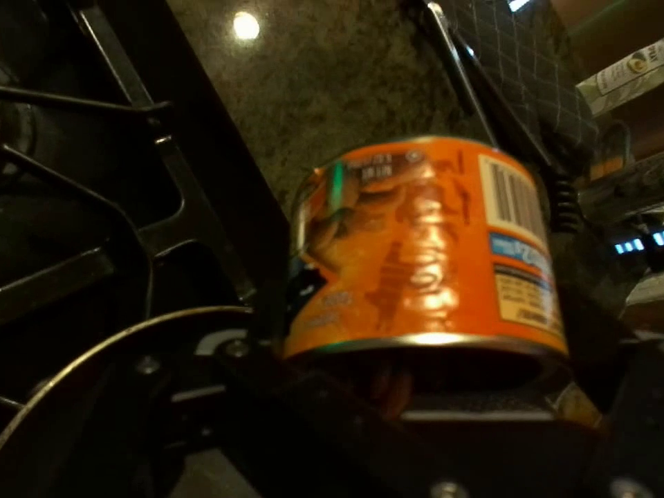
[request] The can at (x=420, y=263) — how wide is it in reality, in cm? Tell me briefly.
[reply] Edge to edge, the can at (x=420, y=263) spans 7.0 cm.
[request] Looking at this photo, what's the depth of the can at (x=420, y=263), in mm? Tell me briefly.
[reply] The can at (x=420, y=263) is at a depth of 125 mm.
